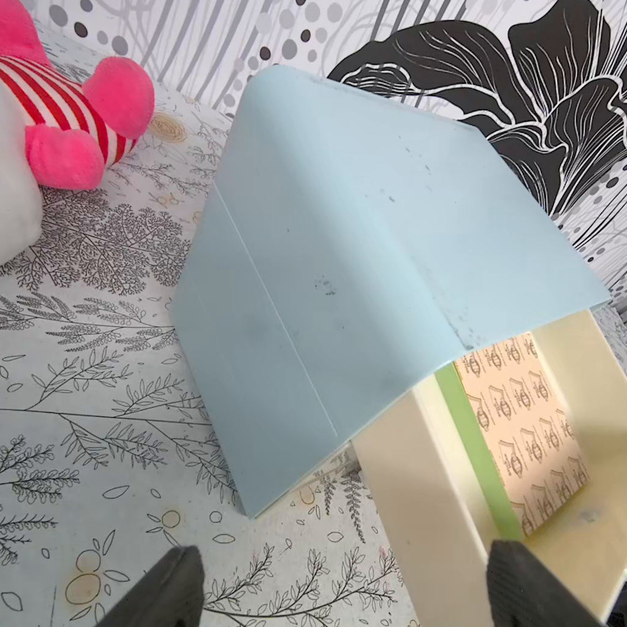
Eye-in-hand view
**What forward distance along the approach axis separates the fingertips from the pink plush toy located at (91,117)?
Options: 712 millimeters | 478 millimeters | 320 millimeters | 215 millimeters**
215 millimeters

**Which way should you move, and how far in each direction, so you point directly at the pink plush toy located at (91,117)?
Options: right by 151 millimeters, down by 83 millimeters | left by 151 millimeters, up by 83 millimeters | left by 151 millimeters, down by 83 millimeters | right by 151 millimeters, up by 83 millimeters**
left by 151 millimeters, up by 83 millimeters

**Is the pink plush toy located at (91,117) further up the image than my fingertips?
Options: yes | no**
yes

